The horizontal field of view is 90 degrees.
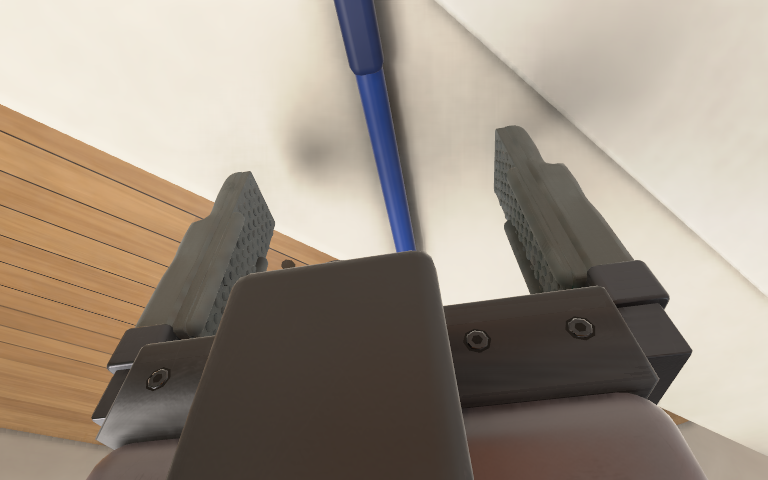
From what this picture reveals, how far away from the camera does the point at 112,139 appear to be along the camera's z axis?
0.168 m

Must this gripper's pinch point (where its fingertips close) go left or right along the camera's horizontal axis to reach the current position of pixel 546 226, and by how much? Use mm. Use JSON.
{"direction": "right", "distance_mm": 46}

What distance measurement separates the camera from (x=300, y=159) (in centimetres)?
17.8

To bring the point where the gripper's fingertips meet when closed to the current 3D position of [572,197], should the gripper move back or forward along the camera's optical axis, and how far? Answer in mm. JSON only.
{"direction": "back", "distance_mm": 50}

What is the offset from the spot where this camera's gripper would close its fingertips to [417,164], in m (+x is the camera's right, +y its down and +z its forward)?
(0.019, -0.011, 0.026)

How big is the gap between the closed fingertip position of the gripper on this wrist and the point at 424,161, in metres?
0.036

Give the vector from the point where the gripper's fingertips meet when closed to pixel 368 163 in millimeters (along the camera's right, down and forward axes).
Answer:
(-4, -11, 24)

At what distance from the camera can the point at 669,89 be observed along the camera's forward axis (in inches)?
6.15

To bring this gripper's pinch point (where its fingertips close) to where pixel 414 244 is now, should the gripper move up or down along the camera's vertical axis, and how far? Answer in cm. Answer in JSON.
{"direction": "down", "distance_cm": 2.7}

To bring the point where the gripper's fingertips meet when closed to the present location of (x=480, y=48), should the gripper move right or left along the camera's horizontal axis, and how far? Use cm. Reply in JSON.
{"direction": "right", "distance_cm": 4.1}

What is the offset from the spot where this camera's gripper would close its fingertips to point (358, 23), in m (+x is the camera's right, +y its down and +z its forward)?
(-0.005, -0.048, -0.027)

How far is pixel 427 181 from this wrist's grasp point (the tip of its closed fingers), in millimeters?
41

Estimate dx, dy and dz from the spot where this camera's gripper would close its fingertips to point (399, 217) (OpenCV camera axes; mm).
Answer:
(11, 14, 33)

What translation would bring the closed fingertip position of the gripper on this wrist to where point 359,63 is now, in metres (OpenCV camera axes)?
(-0.006, -0.039, -0.018)

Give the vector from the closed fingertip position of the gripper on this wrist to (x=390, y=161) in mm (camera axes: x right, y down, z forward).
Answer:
(6, -10, 12)

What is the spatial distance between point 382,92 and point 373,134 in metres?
0.018

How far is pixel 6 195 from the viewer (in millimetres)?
1035

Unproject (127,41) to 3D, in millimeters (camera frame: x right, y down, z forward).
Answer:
(-95, -74, 142)

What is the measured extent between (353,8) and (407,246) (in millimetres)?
113
